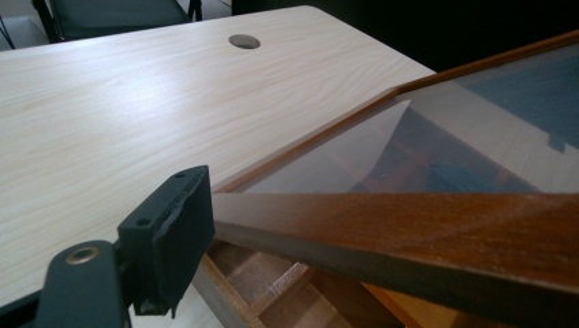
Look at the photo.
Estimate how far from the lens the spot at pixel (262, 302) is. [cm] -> 15.4 centimetres
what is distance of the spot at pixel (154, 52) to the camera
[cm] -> 39.1 centimetres
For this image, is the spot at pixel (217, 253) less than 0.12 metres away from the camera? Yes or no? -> no
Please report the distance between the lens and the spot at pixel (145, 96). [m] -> 0.327 metres
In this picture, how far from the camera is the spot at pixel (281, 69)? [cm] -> 42.3 centimetres
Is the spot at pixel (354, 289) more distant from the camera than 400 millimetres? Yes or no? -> no
